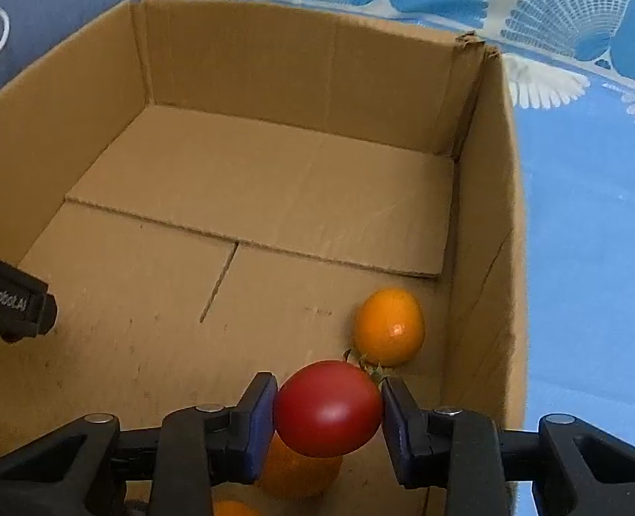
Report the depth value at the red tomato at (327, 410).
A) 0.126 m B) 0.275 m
A) 0.126 m

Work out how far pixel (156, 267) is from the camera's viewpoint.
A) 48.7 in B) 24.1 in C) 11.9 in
C) 11.9 in

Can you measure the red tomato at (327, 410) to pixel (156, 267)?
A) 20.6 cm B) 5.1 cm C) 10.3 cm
A) 20.6 cm

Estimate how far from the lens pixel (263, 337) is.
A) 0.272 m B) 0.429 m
A) 0.272 m

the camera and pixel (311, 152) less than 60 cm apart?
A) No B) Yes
B) Yes

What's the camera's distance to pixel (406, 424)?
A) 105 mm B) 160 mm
A) 105 mm

